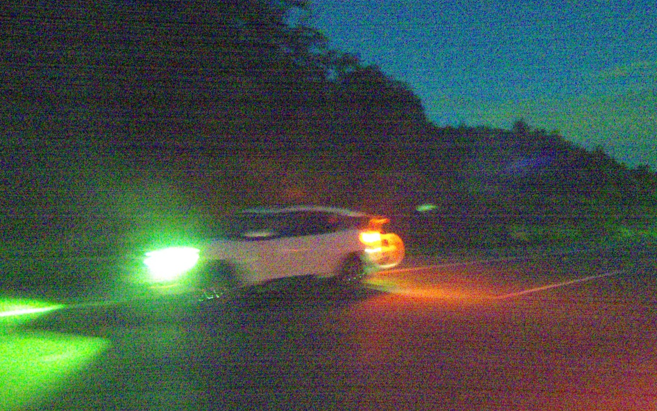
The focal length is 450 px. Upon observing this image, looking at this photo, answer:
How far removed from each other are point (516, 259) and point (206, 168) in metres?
12.9

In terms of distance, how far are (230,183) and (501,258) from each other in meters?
11.0

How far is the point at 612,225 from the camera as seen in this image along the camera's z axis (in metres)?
34.5

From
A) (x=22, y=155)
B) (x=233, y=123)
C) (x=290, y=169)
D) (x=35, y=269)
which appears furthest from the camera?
(x=233, y=123)

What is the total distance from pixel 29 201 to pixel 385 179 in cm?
1816

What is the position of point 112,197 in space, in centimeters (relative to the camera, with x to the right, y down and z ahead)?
(-711, -26, 1497)

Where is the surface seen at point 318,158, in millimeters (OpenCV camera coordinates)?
(-571, -2451, 24991)

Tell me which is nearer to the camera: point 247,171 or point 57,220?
point 57,220

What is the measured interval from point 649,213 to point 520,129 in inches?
806

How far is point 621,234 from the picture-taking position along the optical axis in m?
32.1

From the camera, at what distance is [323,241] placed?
7990mm

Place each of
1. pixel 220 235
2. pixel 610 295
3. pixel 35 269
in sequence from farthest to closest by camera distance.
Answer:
pixel 35 269 > pixel 610 295 > pixel 220 235

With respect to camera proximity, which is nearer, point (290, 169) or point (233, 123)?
point (290, 169)

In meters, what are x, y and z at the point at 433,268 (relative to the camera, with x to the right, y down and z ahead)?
(2.94, 1.68, 12.69)

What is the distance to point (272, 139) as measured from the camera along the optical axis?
2781 centimetres

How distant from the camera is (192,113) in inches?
1126

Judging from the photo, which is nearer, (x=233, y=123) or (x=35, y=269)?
(x=35, y=269)

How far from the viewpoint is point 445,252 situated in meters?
17.7

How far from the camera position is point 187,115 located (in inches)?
1105

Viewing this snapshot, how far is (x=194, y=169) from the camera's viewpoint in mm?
19619

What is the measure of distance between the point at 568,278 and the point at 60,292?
10895 millimetres

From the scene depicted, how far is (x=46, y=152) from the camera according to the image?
52.0 ft

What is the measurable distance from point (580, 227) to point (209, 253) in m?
34.4
